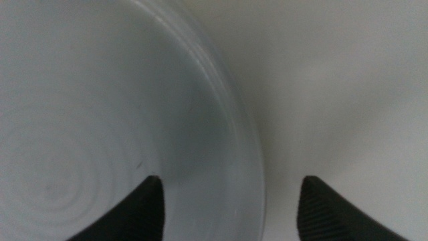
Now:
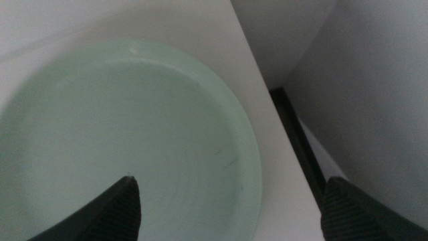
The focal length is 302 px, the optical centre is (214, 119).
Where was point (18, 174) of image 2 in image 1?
out of view
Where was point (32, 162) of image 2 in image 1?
out of view
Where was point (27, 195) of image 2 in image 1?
out of view
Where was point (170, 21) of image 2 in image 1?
out of view
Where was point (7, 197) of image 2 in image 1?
out of view
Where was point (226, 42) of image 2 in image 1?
out of view
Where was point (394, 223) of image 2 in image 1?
on the gripper
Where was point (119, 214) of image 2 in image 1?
on the gripper
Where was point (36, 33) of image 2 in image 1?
out of view
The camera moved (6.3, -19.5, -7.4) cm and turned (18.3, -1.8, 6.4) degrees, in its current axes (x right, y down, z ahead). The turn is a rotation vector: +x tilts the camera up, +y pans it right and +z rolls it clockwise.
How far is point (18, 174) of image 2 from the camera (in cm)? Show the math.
Match in image 1: out of view, so can't triangulate
Depth ≈ 22.5 cm
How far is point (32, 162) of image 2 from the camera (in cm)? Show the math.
Match in image 1: out of view, so can't triangulate
Depth ≈ 22.4 cm
